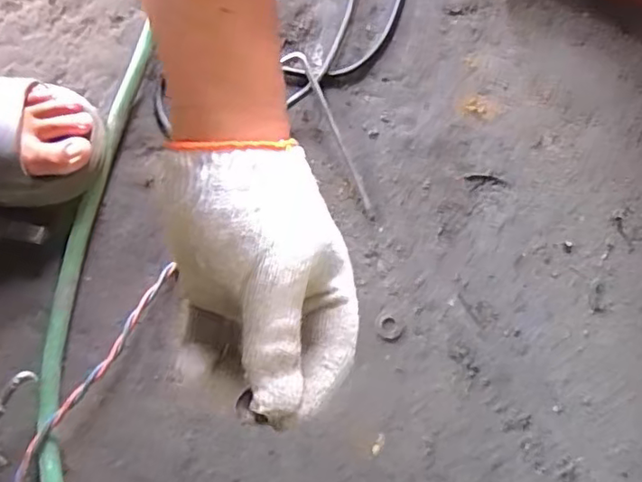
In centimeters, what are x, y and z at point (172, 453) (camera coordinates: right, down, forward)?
(-12.4, 17.3, 51.2)

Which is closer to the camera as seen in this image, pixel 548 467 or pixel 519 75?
pixel 548 467

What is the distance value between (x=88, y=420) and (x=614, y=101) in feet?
1.882

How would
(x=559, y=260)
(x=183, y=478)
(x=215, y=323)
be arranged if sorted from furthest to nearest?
(x=559, y=260), (x=183, y=478), (x=215, y=323)

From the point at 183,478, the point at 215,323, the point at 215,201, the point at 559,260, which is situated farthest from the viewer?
the point at 559,260

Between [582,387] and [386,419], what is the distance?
0.174 metres

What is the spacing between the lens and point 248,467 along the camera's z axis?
0.523m

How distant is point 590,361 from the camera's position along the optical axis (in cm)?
54.3

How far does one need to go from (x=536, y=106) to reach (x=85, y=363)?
0.488 metres

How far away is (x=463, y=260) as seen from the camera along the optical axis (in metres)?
0.556

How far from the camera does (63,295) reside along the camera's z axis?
1.730 feet

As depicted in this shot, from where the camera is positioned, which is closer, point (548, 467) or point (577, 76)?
point (548, 467)

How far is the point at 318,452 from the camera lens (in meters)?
0.527

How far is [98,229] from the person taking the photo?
1.805 feet

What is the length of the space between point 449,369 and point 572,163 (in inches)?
9.14

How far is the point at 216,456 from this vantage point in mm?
518

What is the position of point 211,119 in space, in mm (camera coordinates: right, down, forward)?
(-52, -58, 274)

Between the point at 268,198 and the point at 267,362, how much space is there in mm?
73

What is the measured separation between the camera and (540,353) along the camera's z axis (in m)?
0.543

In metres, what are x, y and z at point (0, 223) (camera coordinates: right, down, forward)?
(-0.288, -0.017, 0.530)

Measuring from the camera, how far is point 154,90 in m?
0.578

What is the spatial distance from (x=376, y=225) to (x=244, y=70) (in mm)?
310

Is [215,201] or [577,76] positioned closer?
[215,201]
